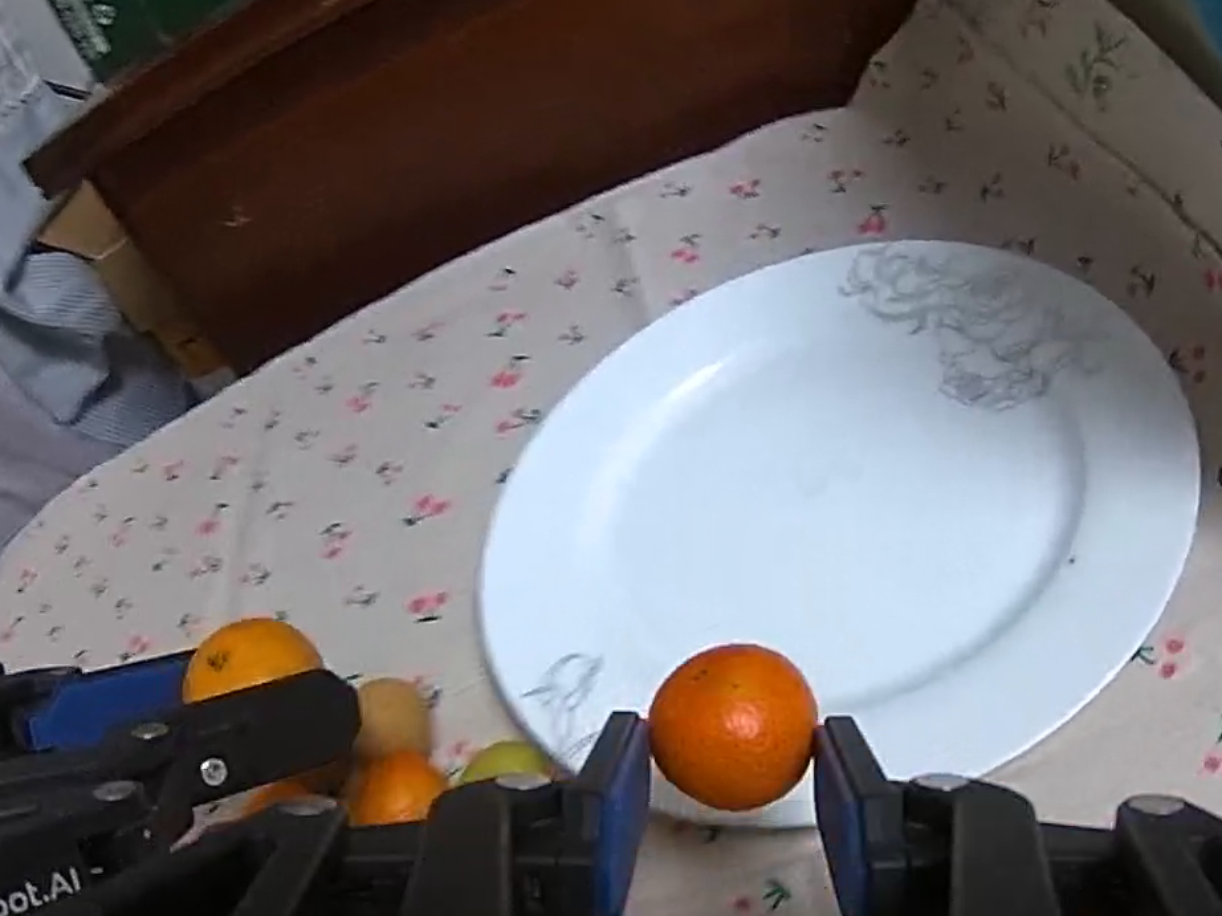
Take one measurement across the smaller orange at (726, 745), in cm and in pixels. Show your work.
Actual size ≈ 2.6 cm
Endpoints: (710, 807), (754, 644)
Size in pixels = √((754 - 710)² + (807 - 644)²) = 169 px
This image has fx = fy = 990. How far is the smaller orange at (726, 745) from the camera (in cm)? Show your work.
Distance from the camera = focal length × actual size / size in pixels = 990 × 2.6 / 169 = 15.2 cm
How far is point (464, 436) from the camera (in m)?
0.363
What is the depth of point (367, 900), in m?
0.088
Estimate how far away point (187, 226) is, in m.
0.453
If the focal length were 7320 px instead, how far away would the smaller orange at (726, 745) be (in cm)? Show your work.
Distance from the camera = focal length × actual size / size in pixels = 7320 × 2.6 / 169 = 112.6 cm
